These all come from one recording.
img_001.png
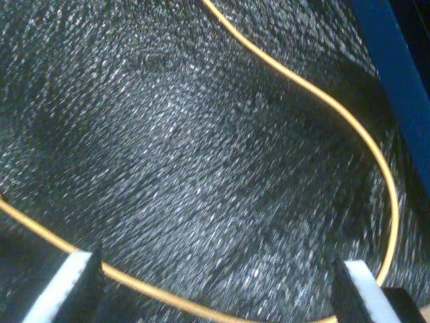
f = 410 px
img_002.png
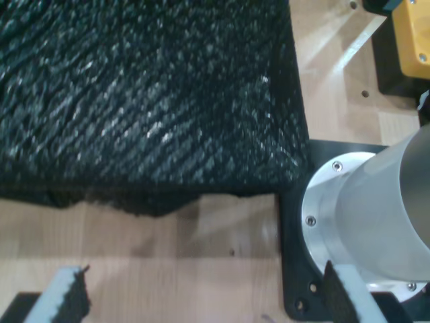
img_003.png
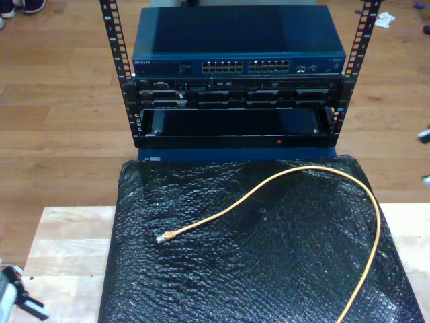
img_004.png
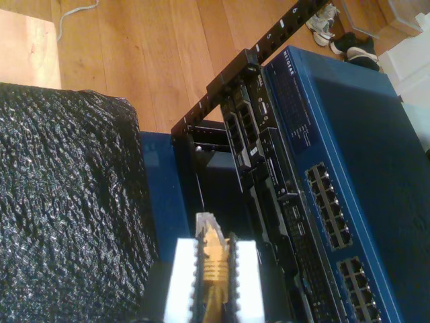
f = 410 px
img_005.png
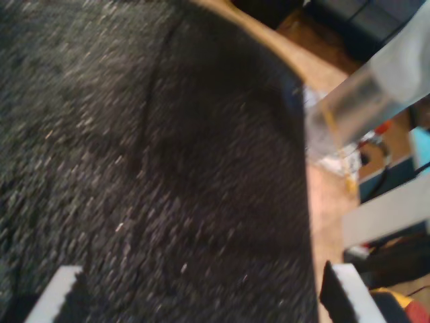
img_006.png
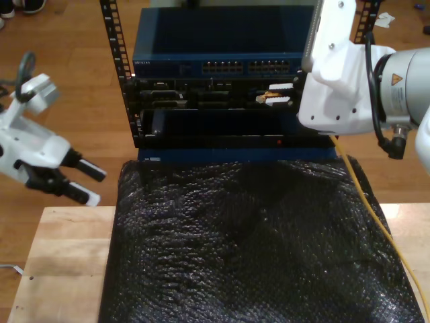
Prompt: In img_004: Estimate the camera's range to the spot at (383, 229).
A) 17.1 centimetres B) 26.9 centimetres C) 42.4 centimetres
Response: C)

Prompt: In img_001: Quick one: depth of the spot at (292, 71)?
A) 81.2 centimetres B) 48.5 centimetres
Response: B)

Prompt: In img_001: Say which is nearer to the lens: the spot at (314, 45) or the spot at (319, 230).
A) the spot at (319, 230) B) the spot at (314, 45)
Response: A)

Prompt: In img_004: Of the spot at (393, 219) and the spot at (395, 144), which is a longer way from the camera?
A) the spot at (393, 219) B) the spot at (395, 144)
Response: B)

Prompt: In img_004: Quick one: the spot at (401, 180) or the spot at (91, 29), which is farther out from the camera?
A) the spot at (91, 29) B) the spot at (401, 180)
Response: A)

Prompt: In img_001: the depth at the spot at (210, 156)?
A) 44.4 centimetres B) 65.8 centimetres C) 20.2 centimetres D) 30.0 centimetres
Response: A)

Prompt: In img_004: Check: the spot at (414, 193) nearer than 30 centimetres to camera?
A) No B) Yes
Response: A)

